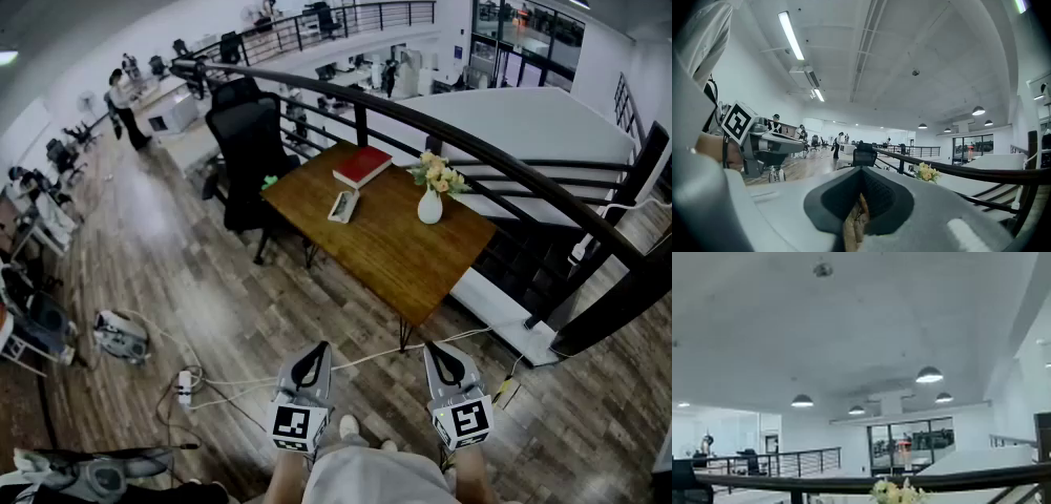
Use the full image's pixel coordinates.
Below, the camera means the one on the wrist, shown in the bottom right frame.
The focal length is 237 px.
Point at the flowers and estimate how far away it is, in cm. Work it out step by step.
Position in the image: (896, 498)
Edges: (870, 496), (926, 496)
Size in the image = 926 - 870 = 56 px
Physical size: about 18.5 cm
Distance = focal length * physical size / size in the image = 237 * 18.5 / 56 = 78.3 cm
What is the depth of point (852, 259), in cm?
274.0
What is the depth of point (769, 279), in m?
2.857
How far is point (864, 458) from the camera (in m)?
6.099
